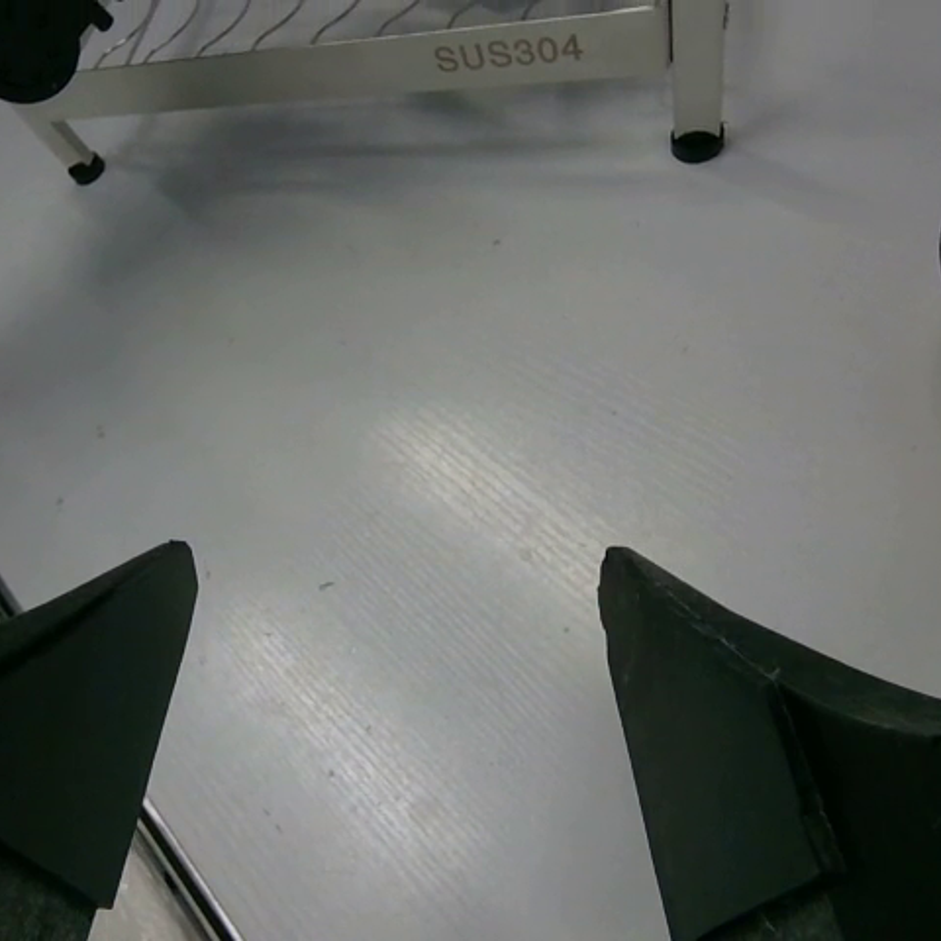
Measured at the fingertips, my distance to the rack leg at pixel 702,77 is 27.9 cm.
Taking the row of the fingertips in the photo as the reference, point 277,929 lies below it.
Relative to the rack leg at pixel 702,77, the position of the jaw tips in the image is lower.
